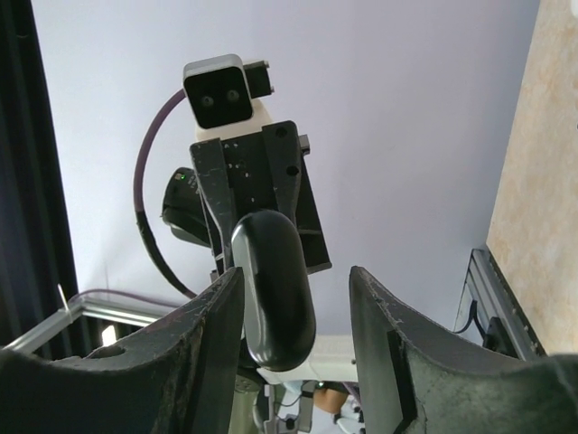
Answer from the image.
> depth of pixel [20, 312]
Roughly 2.165 m.
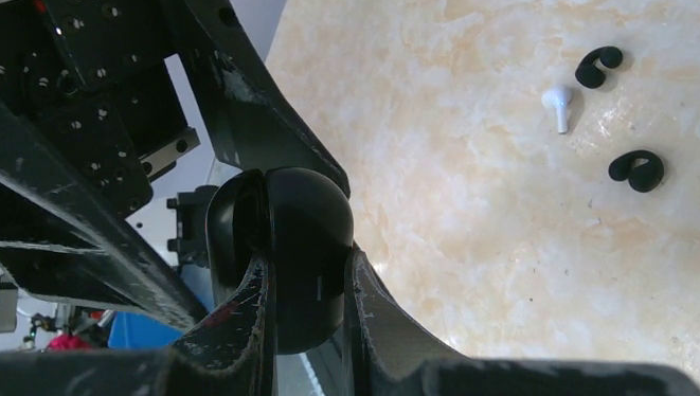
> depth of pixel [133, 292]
Roughly 0.134 m.
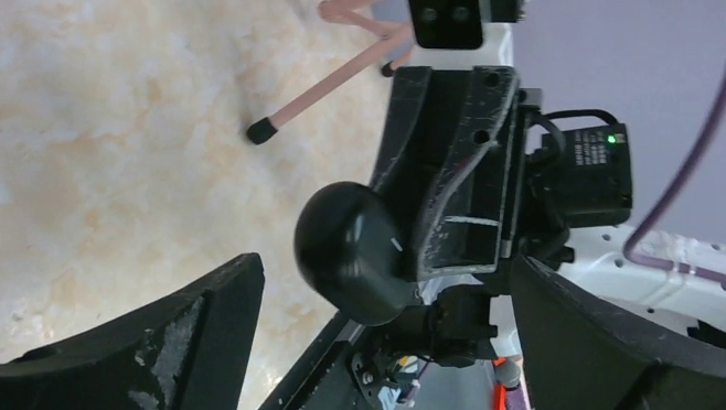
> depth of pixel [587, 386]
Roughly 0.091 m.
